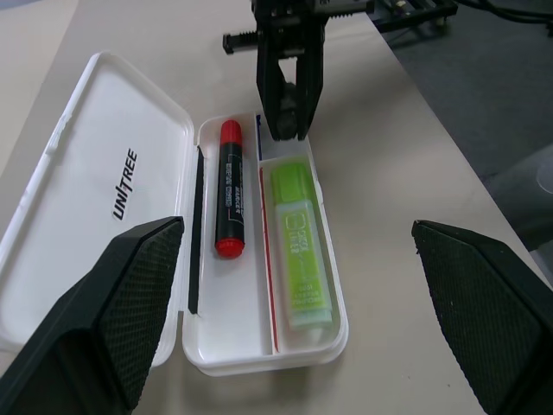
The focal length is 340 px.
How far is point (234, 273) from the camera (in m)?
0.222
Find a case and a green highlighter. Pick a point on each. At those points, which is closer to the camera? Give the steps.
Case: pixel (123, 163), depth ≈ 18.3 cm
Green highlighter: pixel (302, 265), depth ≈ 21.1 cm
Comparison: 18.3 < 21.1
Answer: case
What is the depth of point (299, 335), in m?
0.195
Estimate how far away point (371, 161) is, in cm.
25.6
